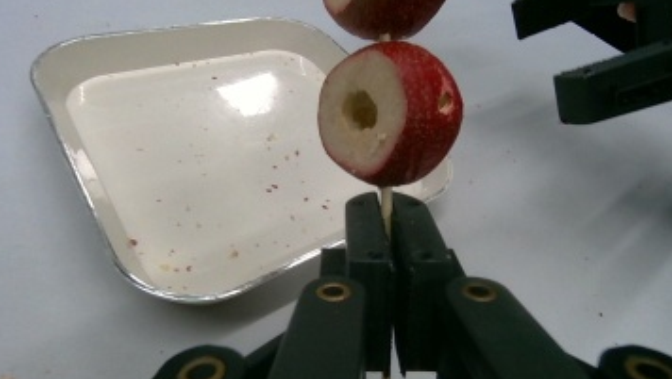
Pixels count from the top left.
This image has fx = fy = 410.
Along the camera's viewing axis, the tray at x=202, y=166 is 0.177 m out.
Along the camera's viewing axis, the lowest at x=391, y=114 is 0.078 m out.
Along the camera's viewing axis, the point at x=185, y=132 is 0.189 m out.
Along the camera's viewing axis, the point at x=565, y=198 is 0.228 m out.
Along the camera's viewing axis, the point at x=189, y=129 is 0.191 m out.
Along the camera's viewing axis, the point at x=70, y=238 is 0.146 m out.
